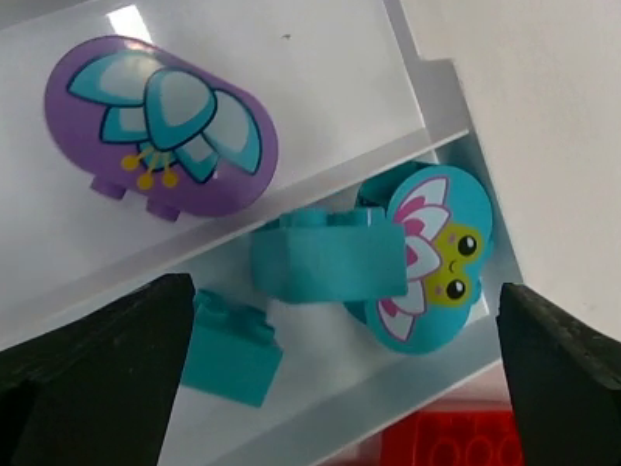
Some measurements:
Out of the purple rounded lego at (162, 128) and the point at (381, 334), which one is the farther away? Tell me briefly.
The point at (381, 334) is the more distant one.
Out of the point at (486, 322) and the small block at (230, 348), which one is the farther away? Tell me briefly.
The point at (486, 322) is the more distant one.
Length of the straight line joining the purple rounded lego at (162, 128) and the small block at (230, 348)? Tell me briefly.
Just about 6.6 cm.
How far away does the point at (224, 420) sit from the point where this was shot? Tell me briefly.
Somewhere near 22.0 cm.
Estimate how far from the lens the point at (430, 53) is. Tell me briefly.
Close to 21.2 cm.
